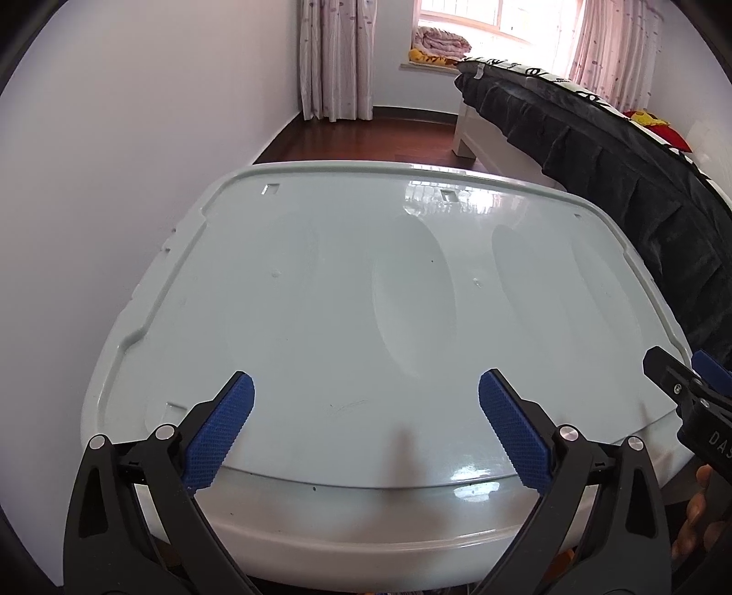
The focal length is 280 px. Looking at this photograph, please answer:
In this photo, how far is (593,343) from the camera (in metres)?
0.197

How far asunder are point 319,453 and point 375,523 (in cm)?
5.3

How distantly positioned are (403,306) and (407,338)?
2.9 centimetres

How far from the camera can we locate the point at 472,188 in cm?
35.2

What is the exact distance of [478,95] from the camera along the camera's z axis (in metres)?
0.861

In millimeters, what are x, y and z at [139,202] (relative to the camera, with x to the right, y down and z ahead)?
(-477, -201, 417)

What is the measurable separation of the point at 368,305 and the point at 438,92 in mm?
2108

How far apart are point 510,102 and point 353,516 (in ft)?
3.320

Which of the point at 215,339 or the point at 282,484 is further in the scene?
the point at 215,339

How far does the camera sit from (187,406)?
0.501 feet

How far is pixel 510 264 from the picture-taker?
257 millimetres

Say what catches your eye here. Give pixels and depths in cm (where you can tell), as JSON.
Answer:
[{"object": "pale plastic bin lid", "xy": [320, 297], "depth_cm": 22.1}, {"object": "bed", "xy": [594, 151]}]

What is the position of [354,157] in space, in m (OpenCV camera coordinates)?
(-0.070, -0.698, 1.274)

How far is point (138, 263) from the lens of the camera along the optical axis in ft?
1.452

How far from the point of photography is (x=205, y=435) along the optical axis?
0.067 meters

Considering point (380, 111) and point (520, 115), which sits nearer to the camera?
point (520, 115)

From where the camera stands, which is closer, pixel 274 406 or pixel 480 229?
pixel 274 406

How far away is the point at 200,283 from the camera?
22.5cm
